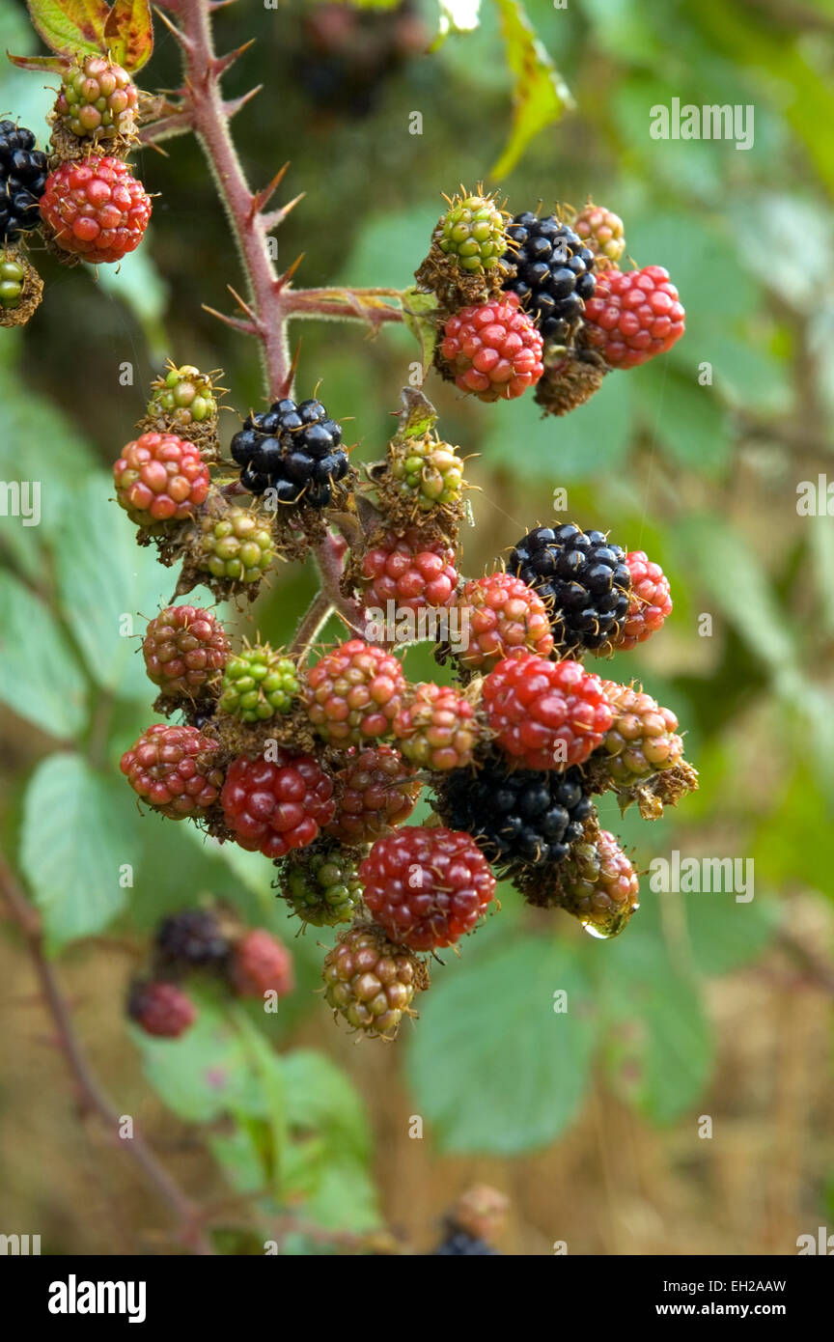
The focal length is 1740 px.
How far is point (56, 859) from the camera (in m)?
0.36
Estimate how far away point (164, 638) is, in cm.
24.0
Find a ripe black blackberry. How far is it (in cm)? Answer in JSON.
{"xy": [515, 812], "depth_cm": 22.8}
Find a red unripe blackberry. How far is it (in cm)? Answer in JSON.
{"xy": [427, 886], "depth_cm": 22.4}
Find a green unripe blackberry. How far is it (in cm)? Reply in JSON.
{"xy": [98, 99], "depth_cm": 24.1}
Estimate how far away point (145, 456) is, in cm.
23.2
